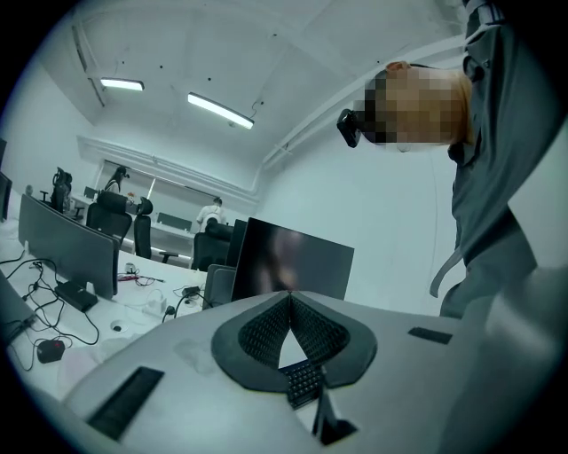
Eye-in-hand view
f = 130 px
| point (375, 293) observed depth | 83 centimeters |
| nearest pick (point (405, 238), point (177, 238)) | point (405, 238) |
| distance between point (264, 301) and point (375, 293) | 110 centimeters |
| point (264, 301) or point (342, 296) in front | point (264, 301) |
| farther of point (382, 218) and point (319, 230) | point (319, 230) |
